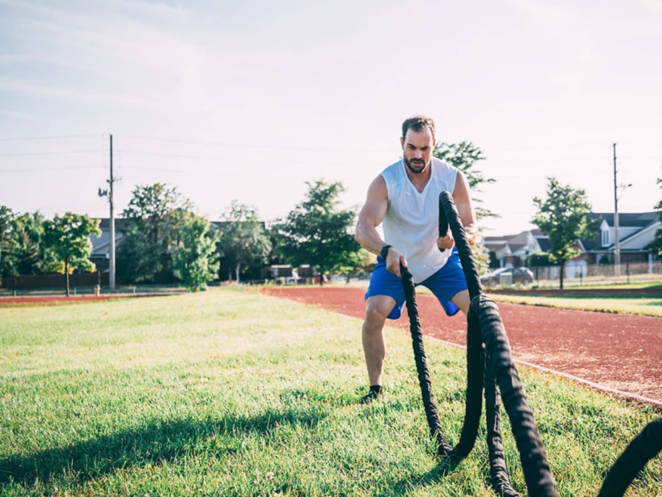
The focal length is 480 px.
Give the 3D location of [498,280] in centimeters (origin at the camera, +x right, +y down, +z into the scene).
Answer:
(1361, 261, 3930)

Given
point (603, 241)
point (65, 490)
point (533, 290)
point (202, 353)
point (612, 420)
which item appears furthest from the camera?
point (603, 241)

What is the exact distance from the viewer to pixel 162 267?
188 feet

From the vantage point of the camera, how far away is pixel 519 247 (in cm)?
7579

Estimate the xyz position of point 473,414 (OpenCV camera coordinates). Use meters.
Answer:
(0.81, 0.94, 2.74)

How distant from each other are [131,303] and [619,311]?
21086 mm

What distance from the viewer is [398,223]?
421cm

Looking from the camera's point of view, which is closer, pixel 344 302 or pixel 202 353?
pixel 202 353

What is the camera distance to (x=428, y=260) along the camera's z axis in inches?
164

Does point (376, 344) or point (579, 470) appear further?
point (376, 344)

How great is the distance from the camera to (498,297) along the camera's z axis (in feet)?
68.4

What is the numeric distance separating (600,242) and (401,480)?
66.3 metres

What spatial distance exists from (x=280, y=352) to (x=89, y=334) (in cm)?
573

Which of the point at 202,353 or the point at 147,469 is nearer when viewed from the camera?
the point at 147,469

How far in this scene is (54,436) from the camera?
11.4ft

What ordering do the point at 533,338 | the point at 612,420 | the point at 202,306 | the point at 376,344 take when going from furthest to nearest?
the point at 202,306 > the point at 533,338 > the point at 376,344 > the point at 612,420

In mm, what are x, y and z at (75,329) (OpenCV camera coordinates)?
(-6242, 1970, 11522)

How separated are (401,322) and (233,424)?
8578mm

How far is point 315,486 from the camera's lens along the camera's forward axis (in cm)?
259

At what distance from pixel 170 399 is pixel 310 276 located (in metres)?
66.1

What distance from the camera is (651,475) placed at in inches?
106

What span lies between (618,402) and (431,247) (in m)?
1.98

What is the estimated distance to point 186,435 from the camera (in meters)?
3.41
